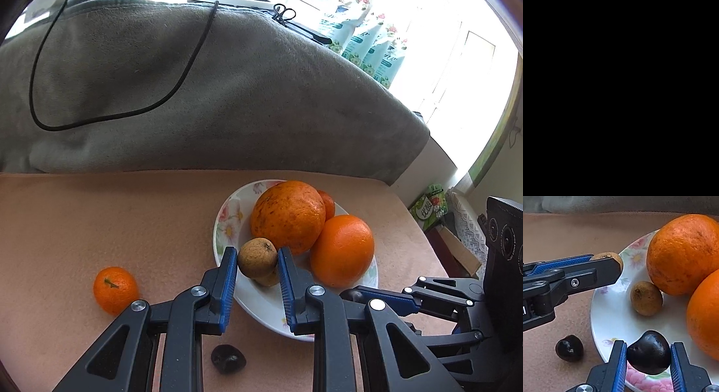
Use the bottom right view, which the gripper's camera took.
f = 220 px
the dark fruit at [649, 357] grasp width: 0.02 meters
